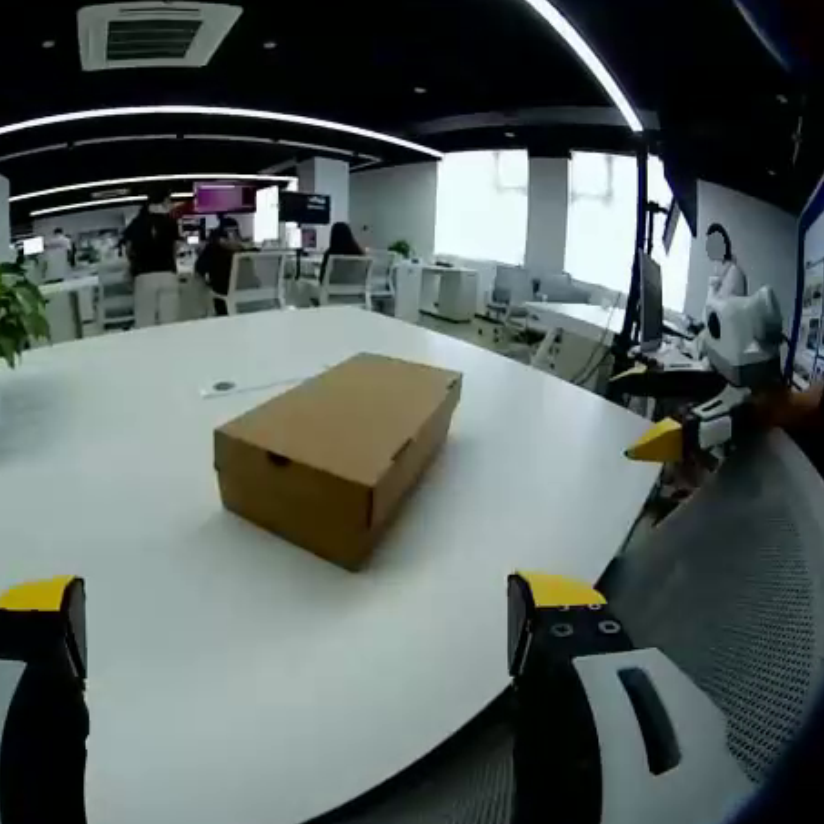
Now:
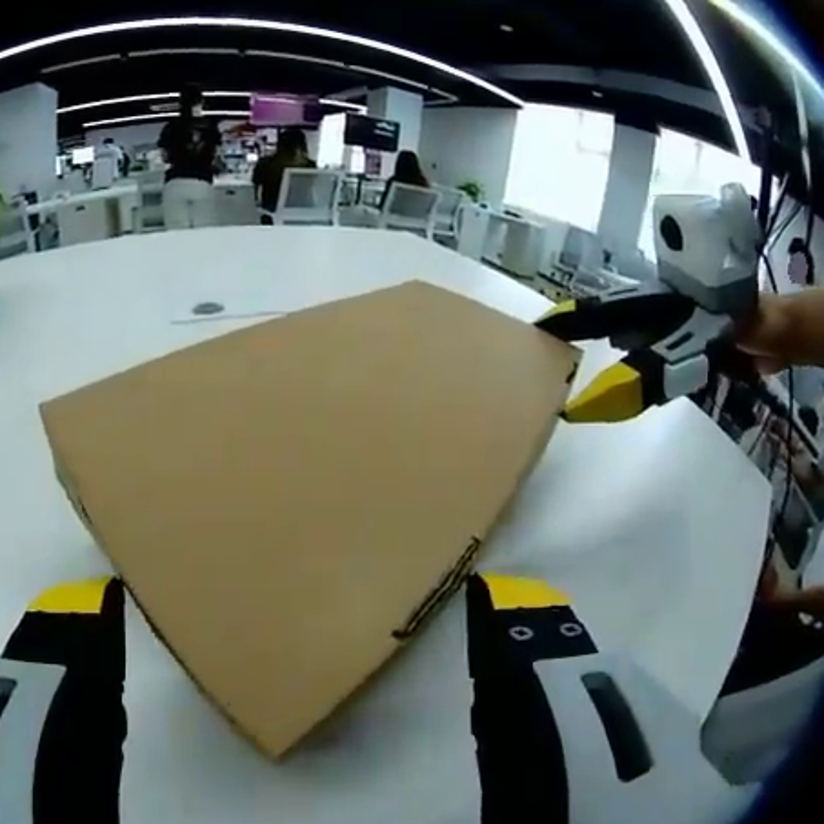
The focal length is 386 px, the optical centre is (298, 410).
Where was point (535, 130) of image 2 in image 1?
[455, 177]
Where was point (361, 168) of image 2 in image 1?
[298, 243]
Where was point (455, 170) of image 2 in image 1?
[385, 227]
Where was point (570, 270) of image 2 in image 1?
[502, 306]
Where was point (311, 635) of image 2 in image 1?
[358, 464]
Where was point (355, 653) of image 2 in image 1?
[372, 466]
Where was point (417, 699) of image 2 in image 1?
[407, 543]
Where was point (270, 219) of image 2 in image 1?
[223, 302]
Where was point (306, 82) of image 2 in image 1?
[239, 160]
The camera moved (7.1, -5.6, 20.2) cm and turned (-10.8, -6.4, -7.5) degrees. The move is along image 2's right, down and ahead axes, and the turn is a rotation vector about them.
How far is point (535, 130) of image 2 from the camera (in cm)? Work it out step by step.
Match in image 1: (455, 177)
Lens distortion: too large to triangulate
Depth ≈ 354.3 cm
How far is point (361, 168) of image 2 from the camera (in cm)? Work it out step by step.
Match in image 1: (298, 243)
Lens distortion: too large to triangulate
Depth ≈ 330.3 cm
